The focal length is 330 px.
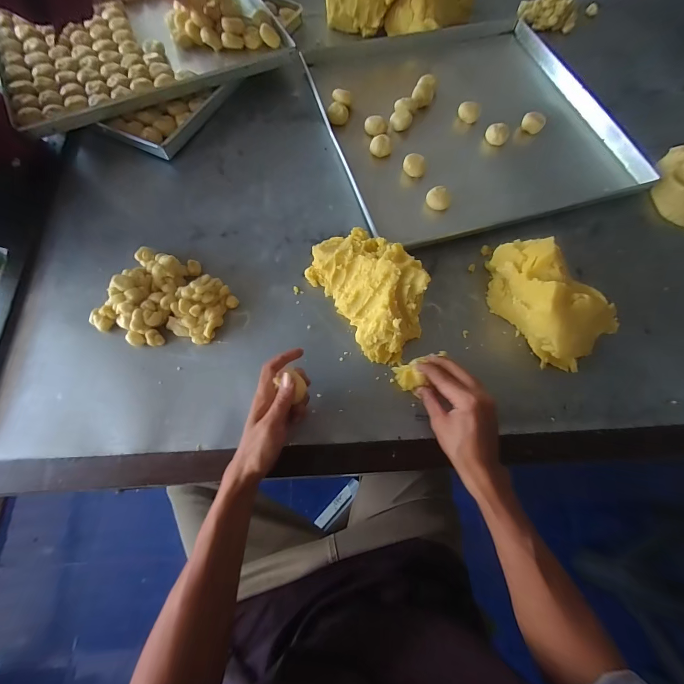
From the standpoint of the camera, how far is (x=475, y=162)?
24.10 inches

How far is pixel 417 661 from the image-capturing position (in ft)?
1.03

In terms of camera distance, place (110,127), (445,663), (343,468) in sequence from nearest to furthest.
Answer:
(445,663), (343,468), (110,127)

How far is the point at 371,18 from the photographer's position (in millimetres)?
697

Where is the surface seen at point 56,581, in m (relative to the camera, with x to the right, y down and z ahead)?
(-1.073, 0.902, 1.227)

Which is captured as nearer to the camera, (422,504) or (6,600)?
(422,504)

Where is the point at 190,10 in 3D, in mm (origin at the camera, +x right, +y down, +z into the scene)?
(-288, -631, 620)

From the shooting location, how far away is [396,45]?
0.72m

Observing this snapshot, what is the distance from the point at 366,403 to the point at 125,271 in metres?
0.40

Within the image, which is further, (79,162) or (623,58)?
(623,58)

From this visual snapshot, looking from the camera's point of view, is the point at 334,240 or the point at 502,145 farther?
the point at 502,145

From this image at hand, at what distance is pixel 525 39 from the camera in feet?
2.33

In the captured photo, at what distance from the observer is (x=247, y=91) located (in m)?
0.66

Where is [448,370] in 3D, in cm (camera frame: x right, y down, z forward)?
(13.4, 3.6, 41.1)

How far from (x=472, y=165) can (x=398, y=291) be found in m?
0.35

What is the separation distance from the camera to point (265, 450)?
34.2 cm

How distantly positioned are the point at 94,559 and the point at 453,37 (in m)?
2.02

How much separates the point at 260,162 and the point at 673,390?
736mm

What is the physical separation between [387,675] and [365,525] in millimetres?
194

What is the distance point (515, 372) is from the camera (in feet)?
1.54

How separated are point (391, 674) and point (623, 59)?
3.744ft

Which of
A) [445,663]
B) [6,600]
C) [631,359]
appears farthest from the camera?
[6,600]

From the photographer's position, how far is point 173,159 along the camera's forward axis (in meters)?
0.58
